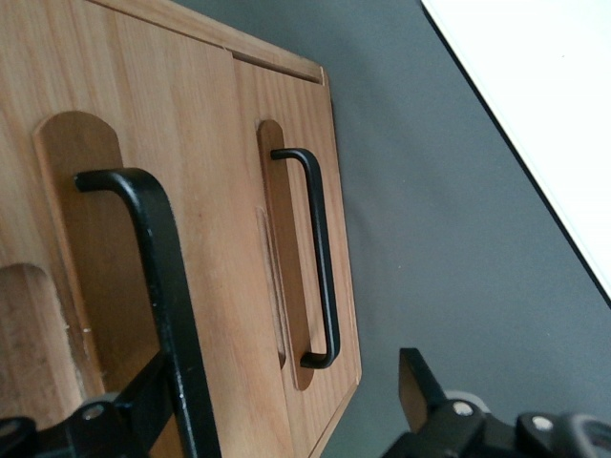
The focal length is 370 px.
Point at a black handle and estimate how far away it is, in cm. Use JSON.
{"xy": [136, 186], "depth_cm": 12.2}
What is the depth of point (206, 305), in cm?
19.6
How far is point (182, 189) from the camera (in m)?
0.183
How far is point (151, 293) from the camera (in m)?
0.124
